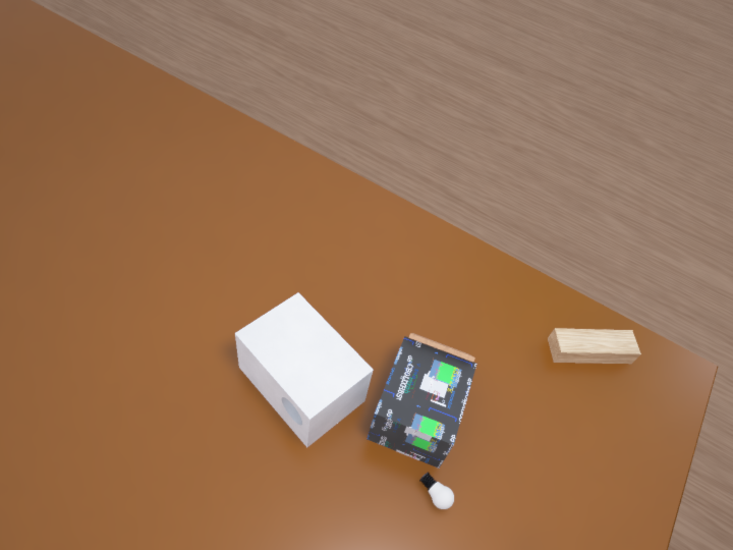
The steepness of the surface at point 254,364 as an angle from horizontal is 89°.
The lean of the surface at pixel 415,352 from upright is 90°.
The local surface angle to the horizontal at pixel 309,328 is 0°.
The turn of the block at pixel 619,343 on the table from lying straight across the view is 2°.
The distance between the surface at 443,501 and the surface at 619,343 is 0.266 m.
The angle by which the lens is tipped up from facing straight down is 38°.
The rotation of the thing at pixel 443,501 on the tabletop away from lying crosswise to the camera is 49°.
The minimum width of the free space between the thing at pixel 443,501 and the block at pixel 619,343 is 0.191 m.
